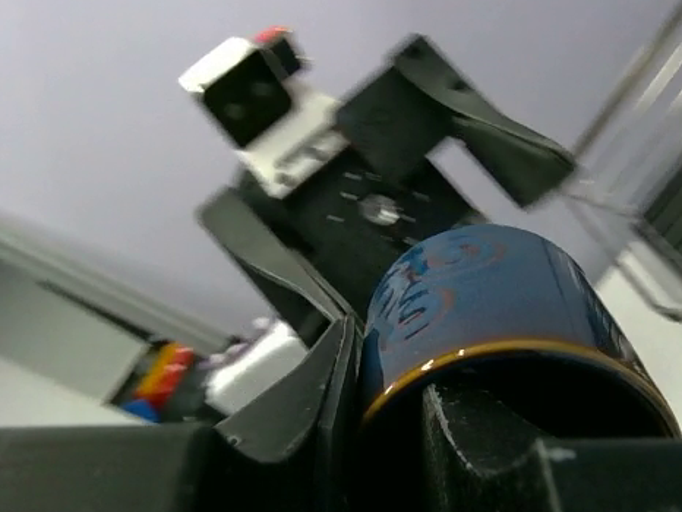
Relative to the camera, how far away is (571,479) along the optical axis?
0.105 ft

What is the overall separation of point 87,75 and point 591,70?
58.9 centimetres

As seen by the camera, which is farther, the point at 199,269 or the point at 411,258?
the point at 199,269

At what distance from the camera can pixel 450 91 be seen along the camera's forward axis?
259mm

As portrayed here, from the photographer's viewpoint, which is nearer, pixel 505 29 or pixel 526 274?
pixel 526 274

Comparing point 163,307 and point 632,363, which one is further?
point 163,307

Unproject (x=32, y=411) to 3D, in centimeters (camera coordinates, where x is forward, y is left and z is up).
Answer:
(258.4, 132.8, -67.4)

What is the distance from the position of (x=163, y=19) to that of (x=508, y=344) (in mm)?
663

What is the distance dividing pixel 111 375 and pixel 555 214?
256.4 centimetres

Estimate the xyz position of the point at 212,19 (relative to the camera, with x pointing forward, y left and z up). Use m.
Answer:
(0.653, 0.143, 0.265)

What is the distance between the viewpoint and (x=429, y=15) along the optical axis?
0.64m

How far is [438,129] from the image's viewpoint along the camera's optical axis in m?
0.27

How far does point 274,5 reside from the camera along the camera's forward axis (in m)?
0.64

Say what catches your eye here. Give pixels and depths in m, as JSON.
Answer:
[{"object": "blue cup", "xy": [508, 294], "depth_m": 0.114}]

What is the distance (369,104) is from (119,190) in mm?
554

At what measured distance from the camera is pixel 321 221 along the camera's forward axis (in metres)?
0.29

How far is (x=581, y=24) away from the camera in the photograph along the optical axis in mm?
627

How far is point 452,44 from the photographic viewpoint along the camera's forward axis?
0.65 m
